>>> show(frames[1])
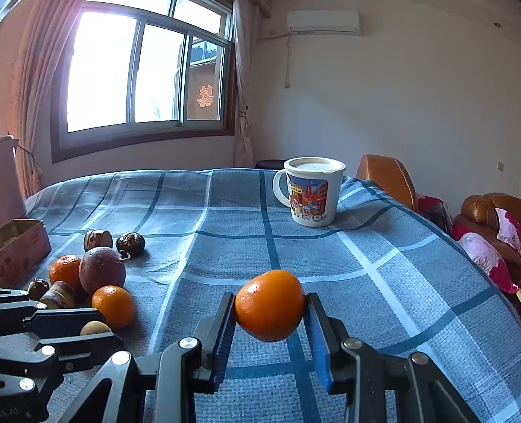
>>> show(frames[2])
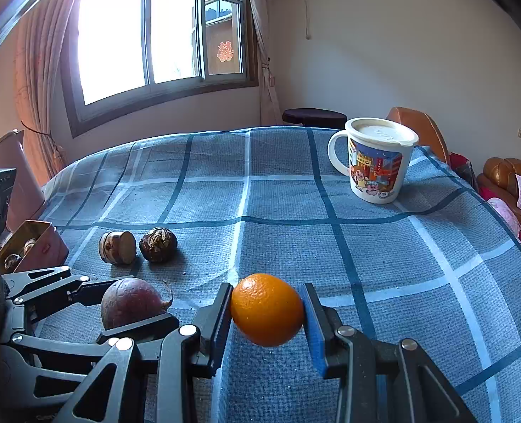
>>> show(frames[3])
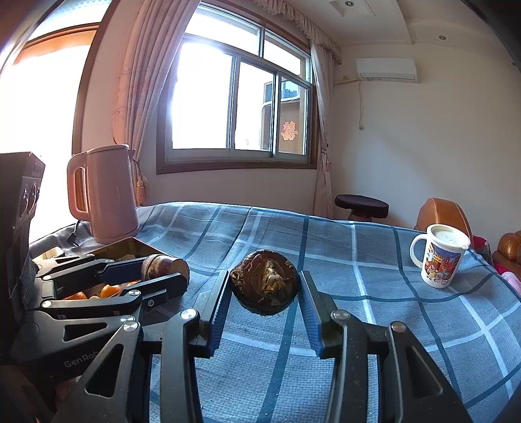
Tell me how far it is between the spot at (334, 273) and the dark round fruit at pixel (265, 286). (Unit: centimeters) 26
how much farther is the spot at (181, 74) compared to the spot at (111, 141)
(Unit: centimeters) 22
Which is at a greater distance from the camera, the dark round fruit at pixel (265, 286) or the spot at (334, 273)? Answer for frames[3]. spot at (334, 273)
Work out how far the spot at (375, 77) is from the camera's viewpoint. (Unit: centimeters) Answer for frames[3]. 163
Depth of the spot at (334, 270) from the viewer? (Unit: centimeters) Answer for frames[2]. 18
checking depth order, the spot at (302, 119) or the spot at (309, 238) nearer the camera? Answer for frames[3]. spot at (309, 238)
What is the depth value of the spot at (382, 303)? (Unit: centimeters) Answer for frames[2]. 14
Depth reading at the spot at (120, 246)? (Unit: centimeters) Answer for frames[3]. 29
